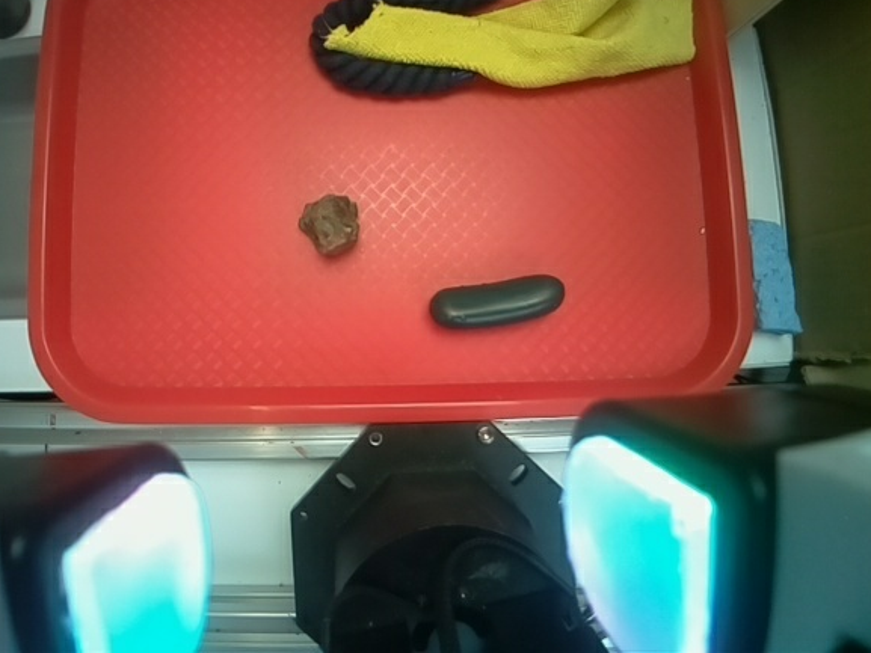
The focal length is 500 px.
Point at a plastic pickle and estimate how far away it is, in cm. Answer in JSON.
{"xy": [498, 302], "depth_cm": 27.1}
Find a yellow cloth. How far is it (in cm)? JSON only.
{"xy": [538, 36], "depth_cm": 27.8}
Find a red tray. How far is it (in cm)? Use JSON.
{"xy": [172, 157], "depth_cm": 29.0}
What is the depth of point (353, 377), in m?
0.286
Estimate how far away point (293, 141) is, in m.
0.292
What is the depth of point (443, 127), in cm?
29.4
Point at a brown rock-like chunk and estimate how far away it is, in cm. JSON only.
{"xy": [331, 225], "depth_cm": 26.5}
